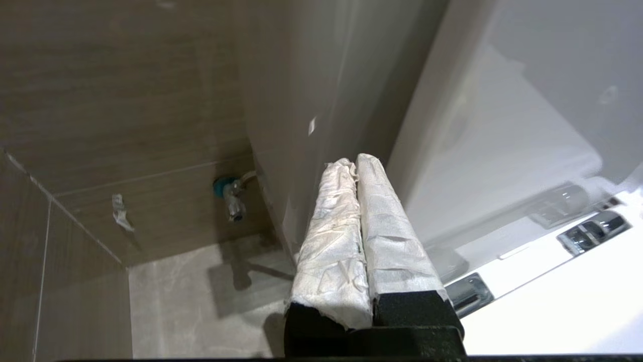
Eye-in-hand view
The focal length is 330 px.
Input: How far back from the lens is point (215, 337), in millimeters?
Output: 624 mm.
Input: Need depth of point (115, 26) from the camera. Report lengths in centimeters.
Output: 33 cm.
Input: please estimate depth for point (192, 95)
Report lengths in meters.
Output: 0.42 m.
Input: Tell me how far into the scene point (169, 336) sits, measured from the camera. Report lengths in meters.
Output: 0.62 m.
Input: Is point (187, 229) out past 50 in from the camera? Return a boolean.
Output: False
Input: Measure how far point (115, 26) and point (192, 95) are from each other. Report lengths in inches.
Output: 4 in.
